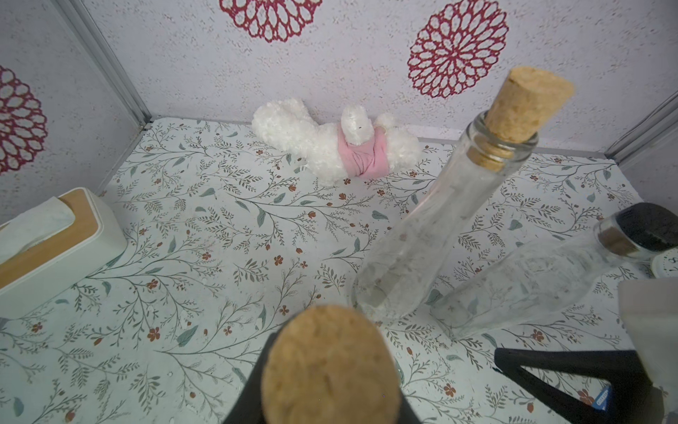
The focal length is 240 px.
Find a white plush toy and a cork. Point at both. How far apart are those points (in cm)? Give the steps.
White plush toy: at (351, 149), depth ~ 41.4 cm
Cork: at (356, 378), depth ~ 5.6 cm
Offset across the image ~ 14.2 cm
Depth offset = 41.4 - 5.6 = 35.8 cm
Total distance = sqrt(offset across the image**2 + depth offset**2) = sqrt(14.2**2 + 35.8**2) = 38.5 cm
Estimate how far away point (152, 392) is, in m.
0.315
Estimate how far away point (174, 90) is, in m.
0.586
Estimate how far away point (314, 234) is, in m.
0.437
